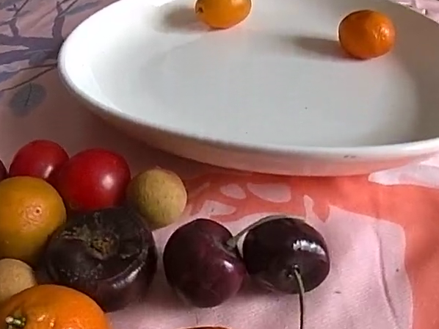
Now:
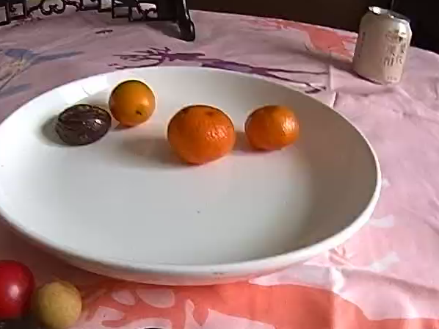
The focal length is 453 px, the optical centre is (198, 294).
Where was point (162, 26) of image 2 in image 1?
out of view
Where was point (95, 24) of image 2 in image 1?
out of view
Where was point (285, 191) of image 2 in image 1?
[393, 93]
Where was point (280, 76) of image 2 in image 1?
out of view
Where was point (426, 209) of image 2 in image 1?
out of view
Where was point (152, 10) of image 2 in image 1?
out of view
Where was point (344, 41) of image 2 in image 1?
out of view
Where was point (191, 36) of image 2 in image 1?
out of view
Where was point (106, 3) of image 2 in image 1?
out of view
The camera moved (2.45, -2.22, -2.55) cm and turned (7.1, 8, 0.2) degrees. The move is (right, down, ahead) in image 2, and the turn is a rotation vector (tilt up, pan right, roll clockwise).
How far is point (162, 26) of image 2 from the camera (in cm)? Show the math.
Match in image 1: out of view, so can't triangulate
Depth by eye ≈ 58.0 cm
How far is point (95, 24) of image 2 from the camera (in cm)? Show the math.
Match in image 1: out of view, so can't triangulate
Depth by eye ≈ 57.6 cm
